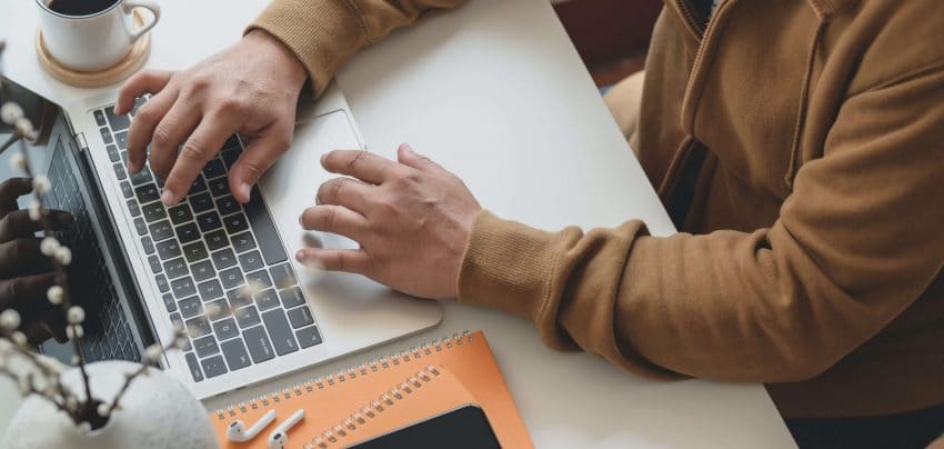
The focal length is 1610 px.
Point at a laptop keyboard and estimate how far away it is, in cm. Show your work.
Position in the image: (216, 261)
Edges: (111, 108), (275, 357)
Apparent size = sqrt((275 - 111)^2 + (357 - 108)^2) = 298 px
Physical size: about 24.9 cm
Depth = focal length * physical size / apparent size = 1610 * 24.9 / 298 = 134.5 cm
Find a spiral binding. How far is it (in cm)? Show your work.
Position in the image: (345, 375)
Edges: (217, 417), (470, 335)
Apparent size = sqrt((470 - 217)^2 + (417 - 335)^2) = 266 px
Physical size: about 21.7 cm
Depth = focal length * physical size / apparent size = 1610 * 21.7 / 266 = 131.3 cm
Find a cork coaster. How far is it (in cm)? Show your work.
Position in the image: (98, 76)
Edges: (44, 69), (149, 53)
Apparent size = sqrt((149 - 44)^2 + (69 - 53)^2) = 106 px
Physical size: about 9.5 cm
Depth = focal length * physical size / apparent size = 1610 * 9.5 / 106 = 144.3 cm
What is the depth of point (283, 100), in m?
1.42
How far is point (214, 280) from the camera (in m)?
1.34
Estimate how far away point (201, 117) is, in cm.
140.7
